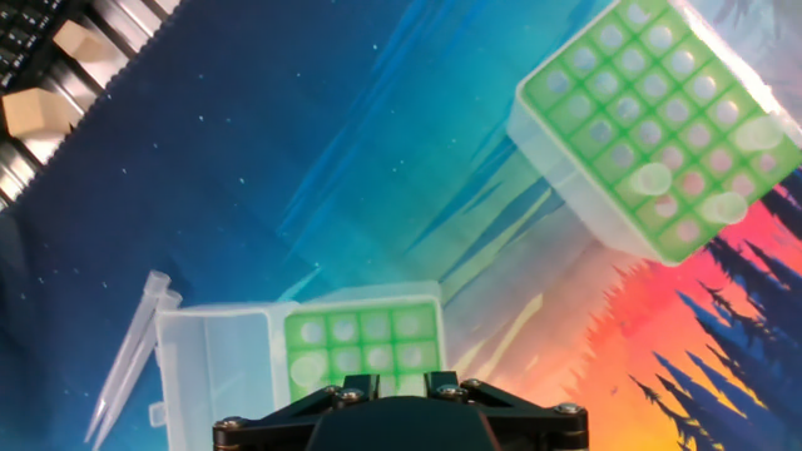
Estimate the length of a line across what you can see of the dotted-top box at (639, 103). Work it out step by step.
True size ≈ 12.1 cm
Endpoints: (578, 35), (741, 217)
Size in the image = √((741 - 578)² + (217 - 35)²) = 244 px
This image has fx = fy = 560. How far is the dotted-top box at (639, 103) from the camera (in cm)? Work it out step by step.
Depth = focal length × true size / size in the image = 560 × 12.1 / 244 = 27.8 cm
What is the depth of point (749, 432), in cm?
41.6
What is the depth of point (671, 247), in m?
0.291
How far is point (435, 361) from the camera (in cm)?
30.1
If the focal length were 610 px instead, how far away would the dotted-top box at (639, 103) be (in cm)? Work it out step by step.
Depth = focal length × true size / size in the image = 610 × 12.1 / 244 = 30.2 cm
